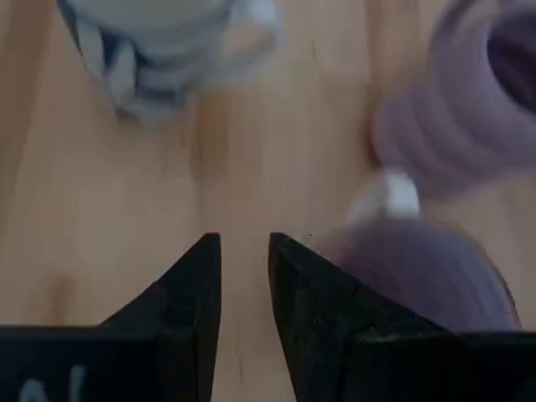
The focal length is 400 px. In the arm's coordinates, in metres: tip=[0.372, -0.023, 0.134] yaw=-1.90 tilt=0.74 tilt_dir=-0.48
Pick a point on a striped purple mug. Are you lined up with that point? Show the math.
Striped purple mug: pixel (426, 273)
Where the gripper would land if lowered vertically: (201, 302)
Error right in the picture ≈ 0.073 m
Error up in the picture ≈ 0.002 m
Picture right, in the arm's axes = (cos(yaw), sin(yaw)) = (cos(-1.90), sin(-1.90)) = (-0.323, -0.946)
Picture up, in the arm's axes = (-sin(yaw), cos(yaw)) = (0.946, -0.323)
Move = error right * picture right + error up * picture up = 0.073 * (-0.323, -0.946) + 0.002 * (0.946, -0.323) = (-0.022, -0.070) m
Target = tip + move = (0.372, -0.023) + (-0.022, -0.070) = (0.350, -0.093) m
Distance to move = sqrt((-0.022)^2 + (-0.070)^2) = 0.073 m
Lined up (within 0.02 m)? 0.073 >= 0.02, so no
